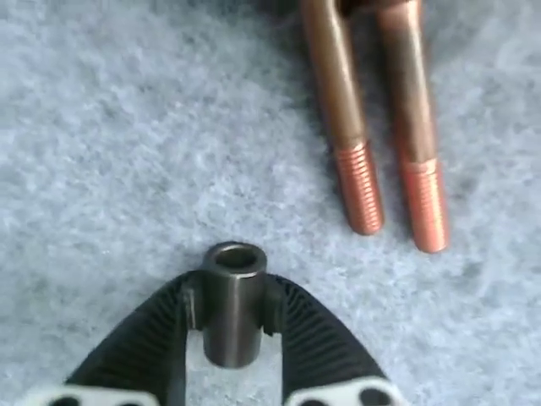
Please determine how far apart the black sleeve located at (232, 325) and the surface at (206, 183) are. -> 1.6 inches
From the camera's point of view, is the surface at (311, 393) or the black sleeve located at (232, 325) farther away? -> The black sleeve located at (232, 325)
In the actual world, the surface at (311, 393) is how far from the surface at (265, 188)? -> 1.9 inches
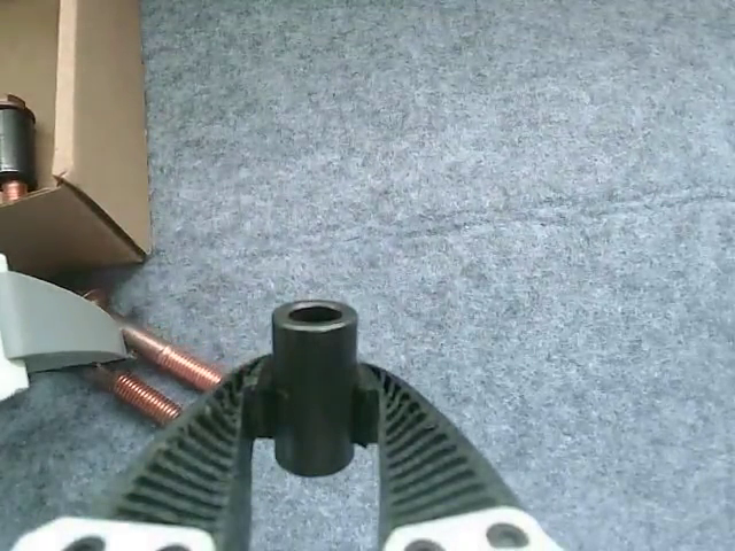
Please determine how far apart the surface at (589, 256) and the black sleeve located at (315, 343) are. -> 6.1 inches
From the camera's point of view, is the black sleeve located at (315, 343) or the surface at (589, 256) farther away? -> The surface at (589, 256)
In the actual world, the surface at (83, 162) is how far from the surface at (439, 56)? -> 6.8 inches
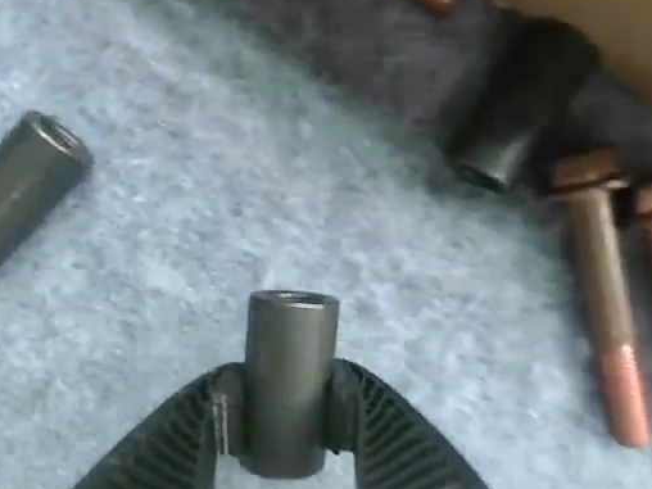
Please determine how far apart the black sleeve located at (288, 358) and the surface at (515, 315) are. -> 2.5 inches
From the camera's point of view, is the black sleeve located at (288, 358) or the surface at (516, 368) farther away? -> The surface at (516, 368)
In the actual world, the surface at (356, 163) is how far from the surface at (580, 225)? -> 2.1 inches
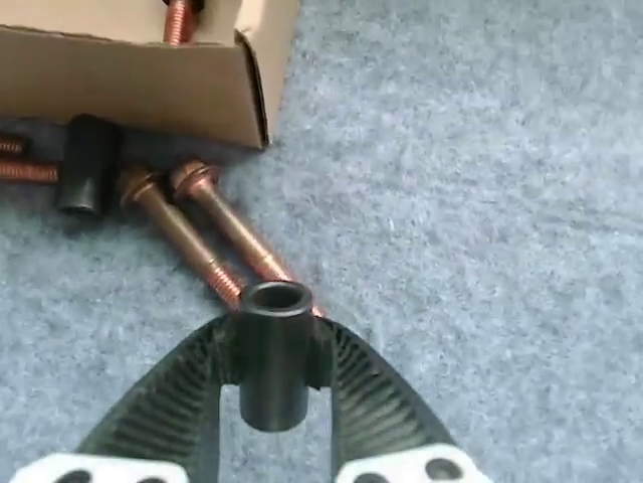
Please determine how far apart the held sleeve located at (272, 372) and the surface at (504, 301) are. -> 3.9 inches
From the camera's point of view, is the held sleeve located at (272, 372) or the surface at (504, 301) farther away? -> The surface at (504, 301)
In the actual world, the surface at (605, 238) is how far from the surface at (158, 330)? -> 6.6 inches
